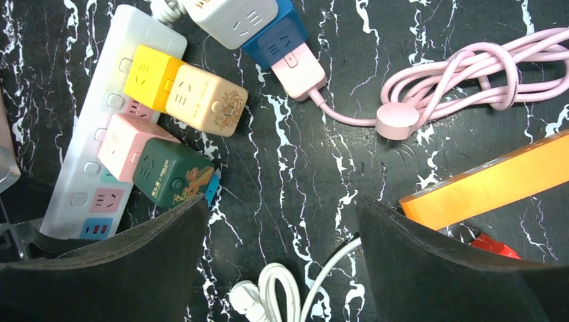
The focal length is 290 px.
In which lateral direction, left or right, does the pink socket cube near [131, 131] sit relative to the gripper? Left
How far must the arm move sideways so the gripper is aligned with the dark green socket cube near [174, 170]? 10.4 cm to the left
Lateral offset, tool tip to the orange block near [528, 171]? 19.4 cm to the right
